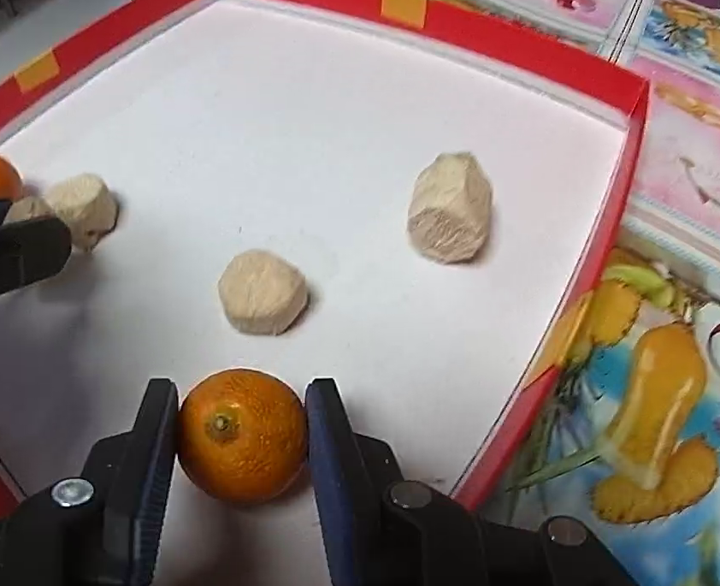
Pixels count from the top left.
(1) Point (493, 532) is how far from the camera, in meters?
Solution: 0.081 meters, roughly.
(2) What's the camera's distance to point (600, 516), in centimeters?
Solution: Roughly 12.4 centimeters.
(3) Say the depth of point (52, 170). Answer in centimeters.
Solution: The depth is 19.9 centimeters.
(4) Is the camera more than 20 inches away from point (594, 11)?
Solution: no
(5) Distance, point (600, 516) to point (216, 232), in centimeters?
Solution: I'd say 15.1 centimeters.
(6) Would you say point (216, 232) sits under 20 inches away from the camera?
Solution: yes
